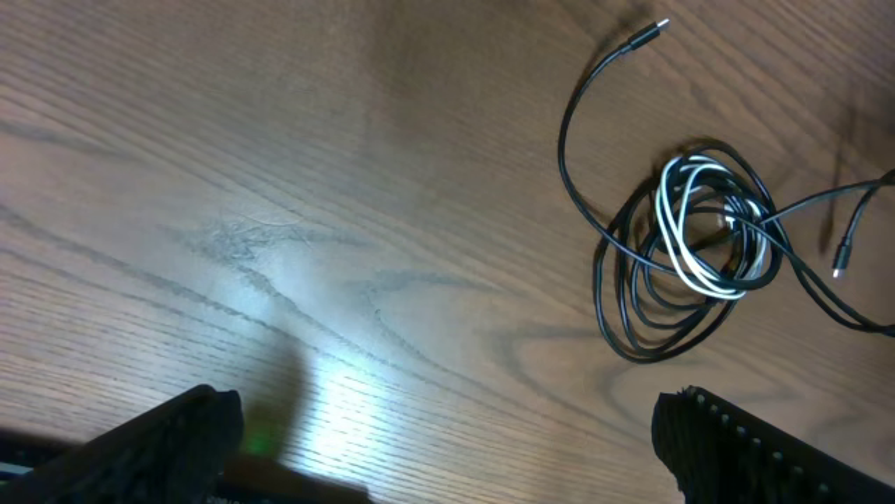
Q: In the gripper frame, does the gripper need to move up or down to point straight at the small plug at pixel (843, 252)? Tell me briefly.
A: Go down.
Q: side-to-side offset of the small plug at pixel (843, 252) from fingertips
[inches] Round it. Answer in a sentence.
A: The sideways correction needed to align the end effector with the small plug at pixel (843, 252) is 13 in to the right.
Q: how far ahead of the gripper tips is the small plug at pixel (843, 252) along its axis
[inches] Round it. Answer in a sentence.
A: Only counting the approach direction, the small plug at pixel (843, 252) is forward of the fingertip plane by 11 in.
